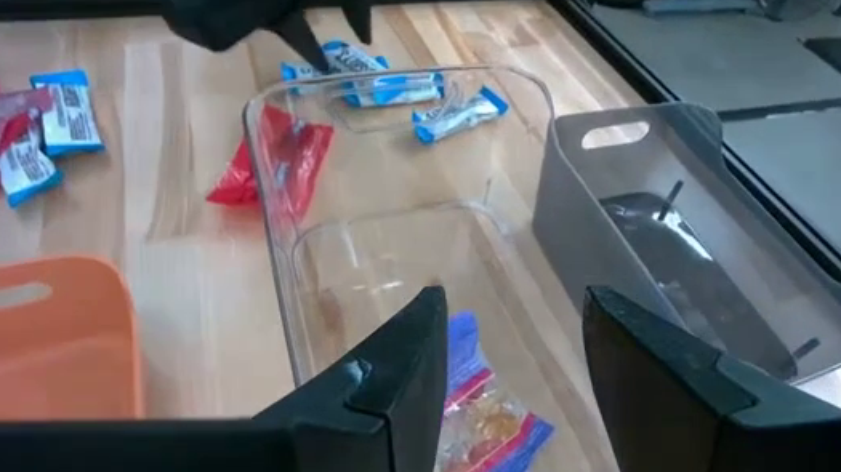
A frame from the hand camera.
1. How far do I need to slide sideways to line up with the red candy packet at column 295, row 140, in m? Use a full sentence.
The lateral move that lines the hand up with the red candy packet at column 295, row 140 is 0.150 metres left.
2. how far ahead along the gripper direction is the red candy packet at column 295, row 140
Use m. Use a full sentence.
Moving straight along its axis, the tool tip reaches the level of the red candy packet at column 295, row 140 after 0.294 metres.
